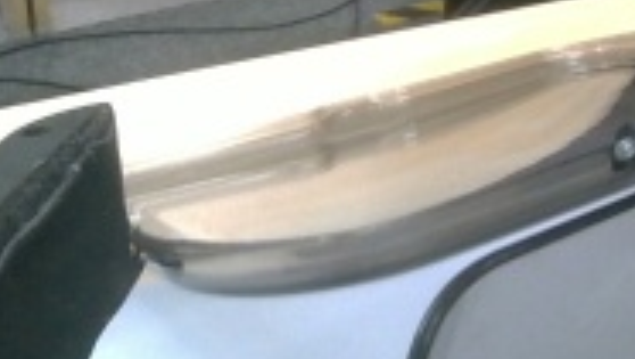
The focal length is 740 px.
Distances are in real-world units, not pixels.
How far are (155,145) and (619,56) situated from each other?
0.208m

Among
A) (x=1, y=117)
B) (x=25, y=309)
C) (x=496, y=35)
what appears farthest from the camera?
(x=496, y=35)

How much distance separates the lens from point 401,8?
1.682 meters

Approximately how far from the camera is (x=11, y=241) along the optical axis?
0.070m

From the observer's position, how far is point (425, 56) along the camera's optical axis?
313 mm

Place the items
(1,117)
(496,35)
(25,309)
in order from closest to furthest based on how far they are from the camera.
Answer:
1. (25,309)
2. (1,117)
3. (496,35)

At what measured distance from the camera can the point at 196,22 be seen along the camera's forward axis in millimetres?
1504

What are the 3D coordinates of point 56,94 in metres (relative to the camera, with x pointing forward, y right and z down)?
(1.279, -0.442, -0.147)

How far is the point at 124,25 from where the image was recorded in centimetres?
145.0

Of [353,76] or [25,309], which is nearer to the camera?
[25,309]

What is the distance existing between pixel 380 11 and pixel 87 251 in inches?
64.33

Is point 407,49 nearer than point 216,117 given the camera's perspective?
No

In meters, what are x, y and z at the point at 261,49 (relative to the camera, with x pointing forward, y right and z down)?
(1.461, -0.110, -0.258)

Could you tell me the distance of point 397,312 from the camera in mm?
186

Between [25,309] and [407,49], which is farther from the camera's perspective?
[407,49]

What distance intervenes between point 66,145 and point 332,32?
151.9cm

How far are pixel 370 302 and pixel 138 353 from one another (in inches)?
2.18

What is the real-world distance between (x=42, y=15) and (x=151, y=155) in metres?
1.244

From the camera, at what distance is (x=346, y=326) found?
7.13 inches

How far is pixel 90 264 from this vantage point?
8.4cm

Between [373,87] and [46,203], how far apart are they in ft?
0.736

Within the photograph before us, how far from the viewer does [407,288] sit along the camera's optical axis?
19.2cm

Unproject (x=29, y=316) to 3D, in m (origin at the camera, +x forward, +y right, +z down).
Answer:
(0.073, -0.027, 0.013)
